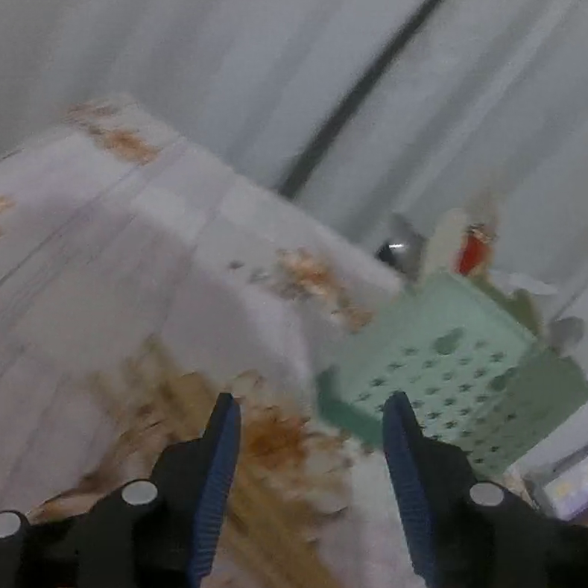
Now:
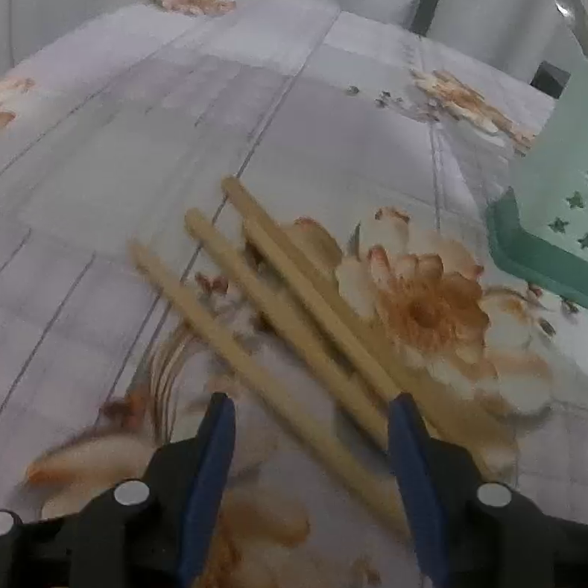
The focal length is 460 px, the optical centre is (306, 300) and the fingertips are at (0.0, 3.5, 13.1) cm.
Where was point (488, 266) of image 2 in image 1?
[313, 417]
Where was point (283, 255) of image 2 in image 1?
[186, 396]
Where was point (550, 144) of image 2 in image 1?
[368, 341]
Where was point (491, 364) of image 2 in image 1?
[307, 481]
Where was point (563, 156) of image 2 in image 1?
[372, 353]
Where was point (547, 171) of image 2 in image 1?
[360, 361]
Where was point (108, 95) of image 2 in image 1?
[64, 236]
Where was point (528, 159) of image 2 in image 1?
[351, 348]
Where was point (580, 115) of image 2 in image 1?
[389, 327]
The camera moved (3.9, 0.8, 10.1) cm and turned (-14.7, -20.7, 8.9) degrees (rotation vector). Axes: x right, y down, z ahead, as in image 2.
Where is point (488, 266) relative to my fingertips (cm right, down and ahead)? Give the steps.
Match in image 1: (313, 417)
Lens distortion: too large to triangulate
Depth: about 21.1 cm
Right of the camera: about 8.9 cm
Down from the camera: about -1.7 cm
Offset = (right, down, depth) - fingertips = (8.9, -1.7, 21.1) - (0.0, 3.5, 13.1) = (8.9, -5.2, 8.0) cm
Between the fingers? no
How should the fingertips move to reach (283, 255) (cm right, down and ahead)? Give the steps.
Match in image 1: (186, 396)
Lens distortion: too large to triangulate
Depth: about 17.7 cm
Right of the camera = (x - centre x) * depth / focal length = (283 - 306) * 17.7 / 460 = -0.9 cm
Down from the camera = (y - centre y) * depth / focal length = (255 - 300) * 17.7 / 460 = -1.7 cm
Offset = (right, down, depth) - fingertips = (-0.9, -1.7, 17.7) - (0.0, 3.5, 13.1) = (-0.9, -5.2, 4.6) cm
Between the fingers? no
